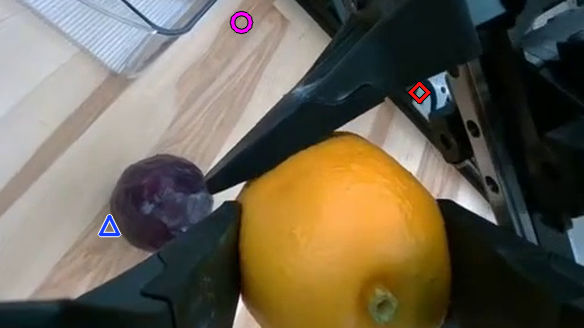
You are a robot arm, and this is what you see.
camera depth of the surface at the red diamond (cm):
51.2
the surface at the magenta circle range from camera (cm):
40.4
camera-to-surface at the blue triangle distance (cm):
28.8
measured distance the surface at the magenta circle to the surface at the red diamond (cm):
24.5
